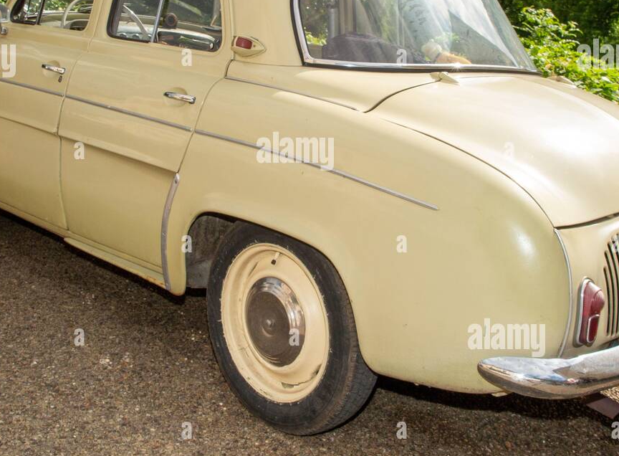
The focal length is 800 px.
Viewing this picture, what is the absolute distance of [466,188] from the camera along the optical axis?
2.63m

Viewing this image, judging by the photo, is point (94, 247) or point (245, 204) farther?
point (94, 247)

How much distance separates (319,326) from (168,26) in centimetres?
171

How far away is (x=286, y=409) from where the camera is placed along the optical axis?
128 inches

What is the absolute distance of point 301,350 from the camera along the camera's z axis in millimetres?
3214

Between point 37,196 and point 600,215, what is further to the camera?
point 37,196

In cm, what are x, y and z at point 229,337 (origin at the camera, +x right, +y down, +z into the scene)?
(-35, 47, 349)

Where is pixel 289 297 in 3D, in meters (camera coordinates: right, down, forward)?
(-0.08, 0.28, 3.22)

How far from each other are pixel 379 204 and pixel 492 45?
1.43 metres

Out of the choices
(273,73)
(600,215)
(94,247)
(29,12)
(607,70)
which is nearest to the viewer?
(600,215)

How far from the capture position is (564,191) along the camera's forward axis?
8.92ft

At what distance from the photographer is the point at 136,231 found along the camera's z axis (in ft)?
12.4

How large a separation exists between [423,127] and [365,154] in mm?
232

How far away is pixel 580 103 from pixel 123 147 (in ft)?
6.85

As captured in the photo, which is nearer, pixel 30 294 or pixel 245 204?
pixel 245 204

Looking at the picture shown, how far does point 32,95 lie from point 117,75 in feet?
2.43

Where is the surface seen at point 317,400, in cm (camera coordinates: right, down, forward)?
(3, 66, 312)

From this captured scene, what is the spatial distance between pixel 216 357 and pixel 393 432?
2.70ft

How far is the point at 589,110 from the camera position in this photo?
11.0ft

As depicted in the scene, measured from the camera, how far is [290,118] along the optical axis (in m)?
3.12

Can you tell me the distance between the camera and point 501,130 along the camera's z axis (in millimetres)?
2918

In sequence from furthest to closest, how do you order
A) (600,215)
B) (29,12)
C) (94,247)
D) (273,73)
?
(29,12) → (94,247) → (273,73) → (600,215)

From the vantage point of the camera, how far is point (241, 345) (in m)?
3.49
